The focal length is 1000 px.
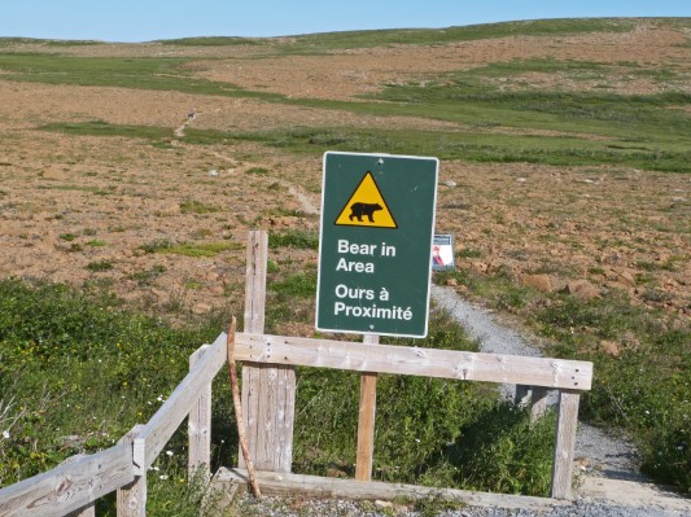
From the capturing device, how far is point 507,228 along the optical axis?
22525 mm

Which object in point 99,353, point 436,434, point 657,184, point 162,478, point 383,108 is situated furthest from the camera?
point 383,108

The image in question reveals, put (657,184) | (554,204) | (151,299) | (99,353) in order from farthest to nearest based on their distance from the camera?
(657,184) > (554,204) > (151,299) > (99,353)

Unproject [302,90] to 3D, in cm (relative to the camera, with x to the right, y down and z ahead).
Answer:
(-330, -1300, 7770)

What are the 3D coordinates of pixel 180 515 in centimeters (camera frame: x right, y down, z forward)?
(-84, 130, 509)

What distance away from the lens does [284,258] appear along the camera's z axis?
17.5 m

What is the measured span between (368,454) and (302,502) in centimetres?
55

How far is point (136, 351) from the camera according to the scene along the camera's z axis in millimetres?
9418

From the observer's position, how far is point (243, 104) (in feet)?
213

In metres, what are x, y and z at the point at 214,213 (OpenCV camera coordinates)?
(-3.03, -1.05, 23.31)

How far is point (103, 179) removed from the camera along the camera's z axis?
29490 mm

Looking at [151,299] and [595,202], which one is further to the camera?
[595,202]

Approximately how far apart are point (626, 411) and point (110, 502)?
591 cm

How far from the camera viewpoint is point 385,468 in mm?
7049

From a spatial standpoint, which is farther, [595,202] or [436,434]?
[595,202]

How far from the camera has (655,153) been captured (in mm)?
45130

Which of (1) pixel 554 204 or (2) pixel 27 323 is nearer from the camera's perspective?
(2) pixel 27 323

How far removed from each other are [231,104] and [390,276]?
195ft

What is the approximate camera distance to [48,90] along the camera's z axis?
68.6m

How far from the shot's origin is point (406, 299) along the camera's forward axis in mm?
6556

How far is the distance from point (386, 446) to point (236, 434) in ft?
3.74

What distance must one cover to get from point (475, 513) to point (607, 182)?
3011cm

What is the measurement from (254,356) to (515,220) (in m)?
17.9
